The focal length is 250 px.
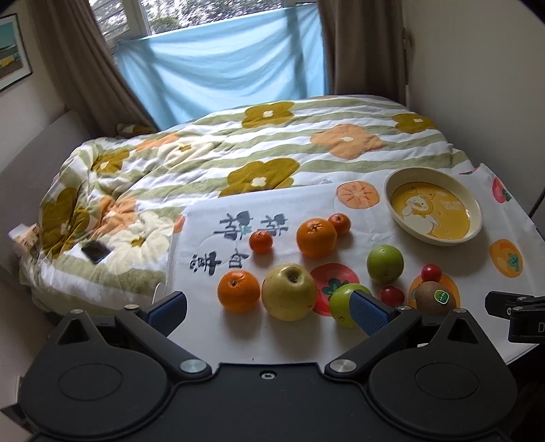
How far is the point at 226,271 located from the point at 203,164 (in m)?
0.730

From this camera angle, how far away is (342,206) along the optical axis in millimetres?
448

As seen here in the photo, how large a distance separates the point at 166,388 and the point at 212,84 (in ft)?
5.733

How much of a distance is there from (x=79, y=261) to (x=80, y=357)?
0.903 m

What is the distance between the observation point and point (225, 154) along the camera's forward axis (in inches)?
40.52

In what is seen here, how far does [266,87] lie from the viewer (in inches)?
58.11

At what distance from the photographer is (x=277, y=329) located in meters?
0.318

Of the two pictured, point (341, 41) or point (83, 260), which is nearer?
point (83, 260)

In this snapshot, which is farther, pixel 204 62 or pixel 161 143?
pixel 204 62

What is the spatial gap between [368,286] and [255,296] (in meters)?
0.159

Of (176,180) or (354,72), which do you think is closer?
(176,180)

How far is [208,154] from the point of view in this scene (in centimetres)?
104.4

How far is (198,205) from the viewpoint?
514 millimetres

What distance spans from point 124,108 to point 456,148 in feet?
6.644

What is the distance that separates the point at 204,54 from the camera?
126.1 cm

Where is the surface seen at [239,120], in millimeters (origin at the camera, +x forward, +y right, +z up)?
(1215, -148, 600)

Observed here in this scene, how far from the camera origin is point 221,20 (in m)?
1.108

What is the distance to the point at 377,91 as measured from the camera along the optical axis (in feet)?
4.399

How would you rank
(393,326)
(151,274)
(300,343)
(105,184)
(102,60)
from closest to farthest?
(393,326) → (300,343) → (151,274) → (105,184) → (102,60)

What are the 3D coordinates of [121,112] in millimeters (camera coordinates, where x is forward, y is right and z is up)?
(1393, -1015, 854)

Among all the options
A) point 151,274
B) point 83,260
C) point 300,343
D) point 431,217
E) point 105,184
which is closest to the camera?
point 300,343

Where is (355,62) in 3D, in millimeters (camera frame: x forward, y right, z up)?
(1205, 529, 1048)

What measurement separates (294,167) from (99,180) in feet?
2.826
